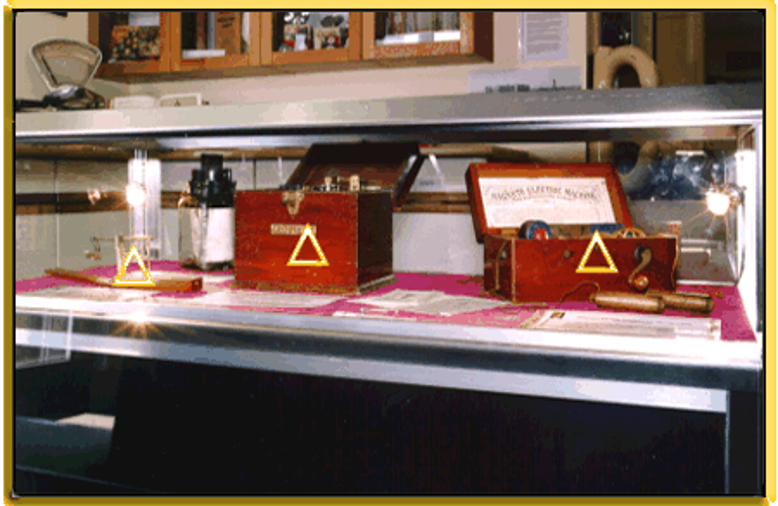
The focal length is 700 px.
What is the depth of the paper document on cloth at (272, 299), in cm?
123.1
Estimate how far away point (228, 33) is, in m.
3.08
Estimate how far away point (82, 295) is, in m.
1.35
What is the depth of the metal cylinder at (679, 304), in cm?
110.1
